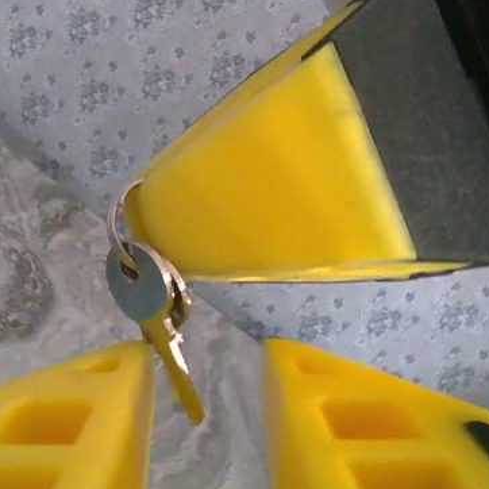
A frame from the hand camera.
Pointing the TCP at the silver key seen at column 129, row 282 means moving it in the image up.
To reach the silver key seen at column 129, row 282, the hand has to go left.
